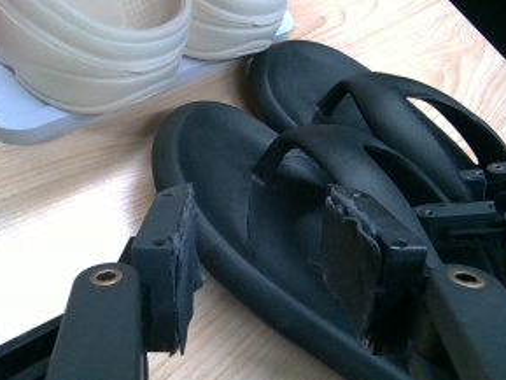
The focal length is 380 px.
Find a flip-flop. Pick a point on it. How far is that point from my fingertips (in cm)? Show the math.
Where the fingertips would meet: at (256, 216), depth ≈ 11.2 cm
Flip-flop: at (260, 204), depth ≈ 20.1 cm
Ahead = object depth - fingertip depth = 20.1 - 11.2 = 8.9 cm
Right of the fingertips ≈ 1.0 cm
Down from the fingertips ≈ -0.5 cm
Straight-line distance = √(ahead² + right² + down²) = √(8.9² + 1.0² + (-0.5)²) = 9.0 cm
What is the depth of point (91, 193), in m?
0.19
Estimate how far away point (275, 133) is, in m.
0.23
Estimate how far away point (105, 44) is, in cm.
15.8
